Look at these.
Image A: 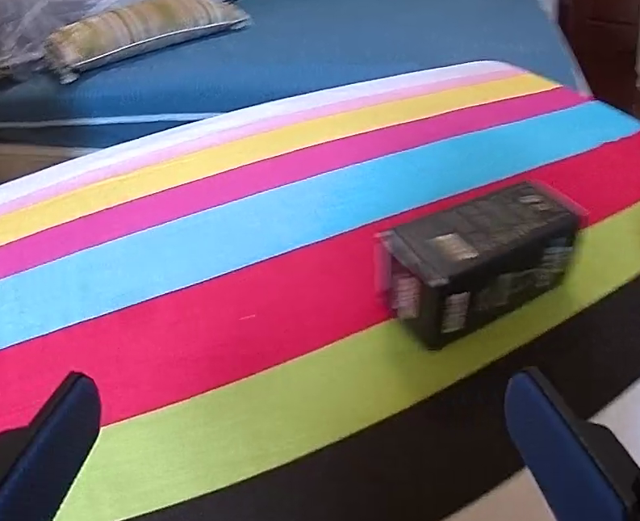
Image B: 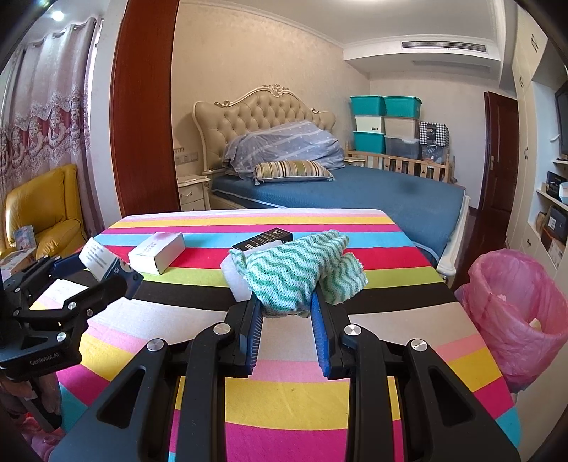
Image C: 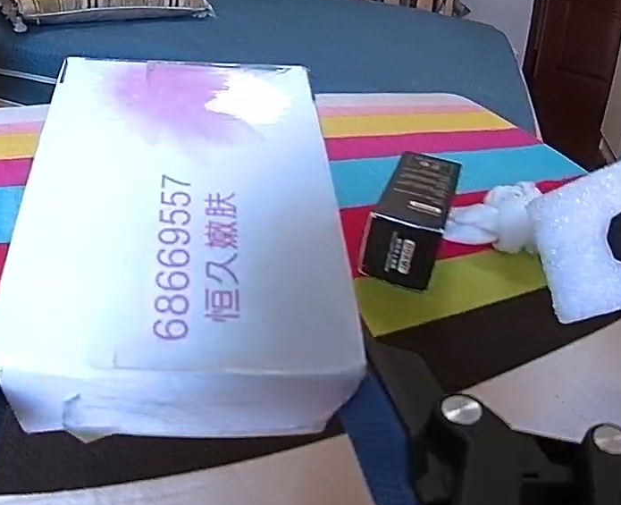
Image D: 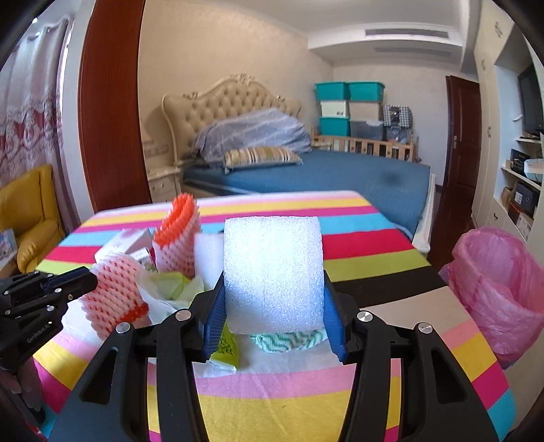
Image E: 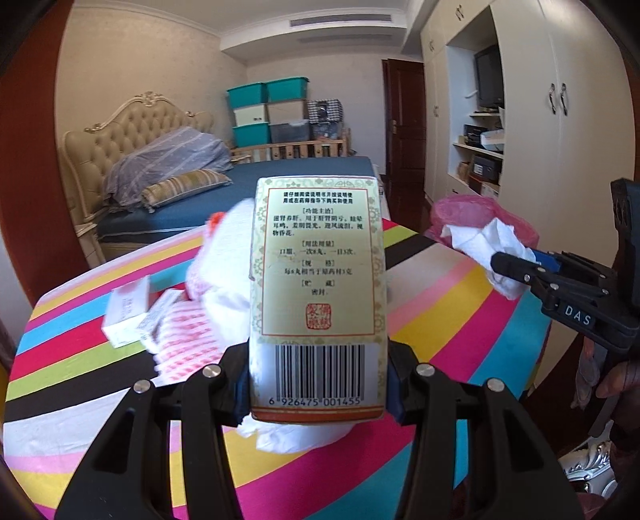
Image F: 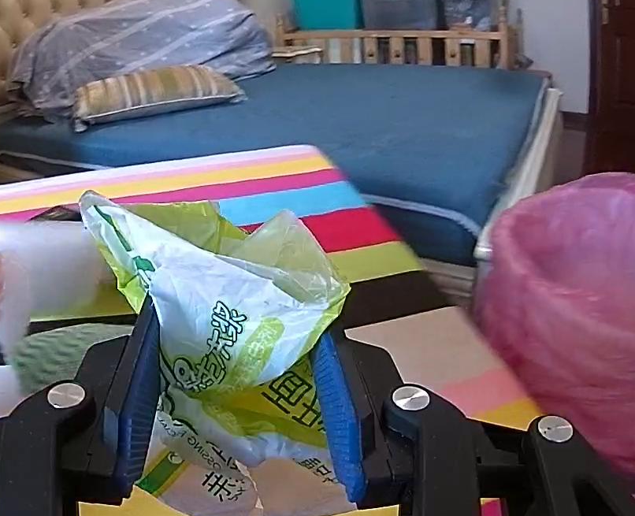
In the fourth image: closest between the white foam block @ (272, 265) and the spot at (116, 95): white foam block @ (272, 265)
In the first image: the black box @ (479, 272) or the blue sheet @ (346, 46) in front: black box
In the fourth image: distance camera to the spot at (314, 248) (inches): 4.5
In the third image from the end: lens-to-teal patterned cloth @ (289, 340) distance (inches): 5.6
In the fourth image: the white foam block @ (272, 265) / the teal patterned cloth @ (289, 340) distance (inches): 2.9
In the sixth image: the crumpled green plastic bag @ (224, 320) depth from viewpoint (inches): 4.2
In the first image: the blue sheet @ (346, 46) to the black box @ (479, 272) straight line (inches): 40.2
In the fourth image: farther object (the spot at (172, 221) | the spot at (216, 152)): spot at (216, 152)
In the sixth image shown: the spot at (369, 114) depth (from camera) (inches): 51.0
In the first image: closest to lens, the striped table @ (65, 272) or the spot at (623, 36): striped table @ (65, 272)
